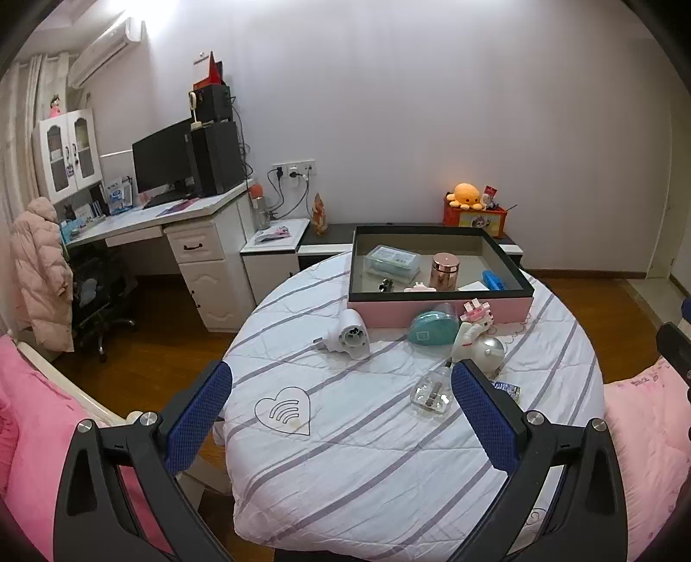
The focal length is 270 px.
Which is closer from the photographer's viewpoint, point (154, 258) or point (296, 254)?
point (296, 254)

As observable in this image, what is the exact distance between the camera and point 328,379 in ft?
0.980

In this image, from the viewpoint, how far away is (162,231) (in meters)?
1.053

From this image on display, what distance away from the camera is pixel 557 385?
0.762 feet

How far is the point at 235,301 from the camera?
127.3cm

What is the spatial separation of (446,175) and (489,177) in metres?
0.279

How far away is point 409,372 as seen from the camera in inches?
11.70

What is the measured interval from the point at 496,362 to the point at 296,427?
9.29 inches

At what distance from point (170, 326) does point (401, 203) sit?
5.361 ft

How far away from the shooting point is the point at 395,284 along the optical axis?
0.447 m

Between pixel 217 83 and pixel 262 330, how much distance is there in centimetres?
131.9

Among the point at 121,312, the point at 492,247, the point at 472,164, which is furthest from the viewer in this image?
the point at 121,312

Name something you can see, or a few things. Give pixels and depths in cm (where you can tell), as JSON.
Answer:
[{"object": "teal case", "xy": [433, 330], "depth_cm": 31.9}, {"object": "clear bottle", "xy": [432, 391]}, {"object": "copper jar", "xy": [444, 270], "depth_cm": 39.0}, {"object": "striped cloth", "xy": [346, 454], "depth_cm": 21.9}]

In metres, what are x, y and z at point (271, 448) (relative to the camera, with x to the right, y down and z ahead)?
(-0.067, 0.165, 0.226)

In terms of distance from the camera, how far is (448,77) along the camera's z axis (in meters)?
1.010

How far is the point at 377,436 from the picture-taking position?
0.231m

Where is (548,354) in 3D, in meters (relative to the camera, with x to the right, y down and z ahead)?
(0.292, 0.097, 0.276)

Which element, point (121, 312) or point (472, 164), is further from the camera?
point (121, 312)
